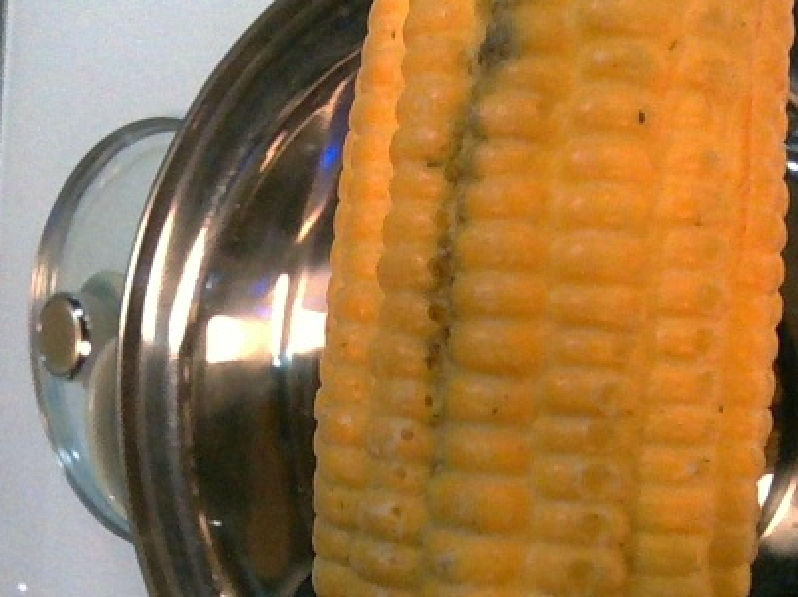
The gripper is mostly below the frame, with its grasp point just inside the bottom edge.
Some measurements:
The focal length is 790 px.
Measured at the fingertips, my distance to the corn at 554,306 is 0.045 meters.
